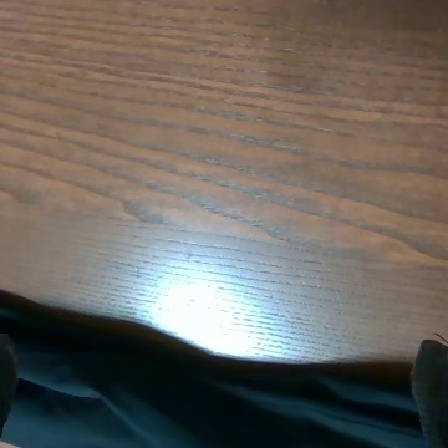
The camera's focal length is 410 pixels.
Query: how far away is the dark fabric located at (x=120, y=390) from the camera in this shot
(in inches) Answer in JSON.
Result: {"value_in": 10.7}
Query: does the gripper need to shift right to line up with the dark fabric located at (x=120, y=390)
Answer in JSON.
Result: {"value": false}
